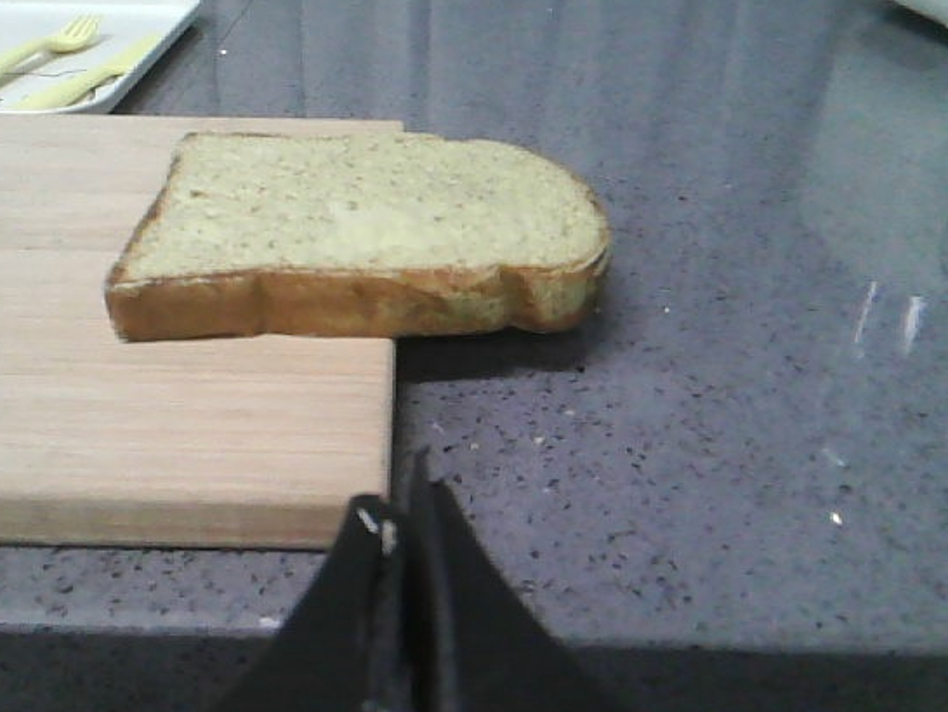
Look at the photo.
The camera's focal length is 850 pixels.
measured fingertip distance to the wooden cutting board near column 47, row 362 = 143 mm
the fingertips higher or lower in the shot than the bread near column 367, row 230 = lower
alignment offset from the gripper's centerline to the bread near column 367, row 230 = left by 10 mm / up by 7 mm
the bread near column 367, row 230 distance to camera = 254 mm
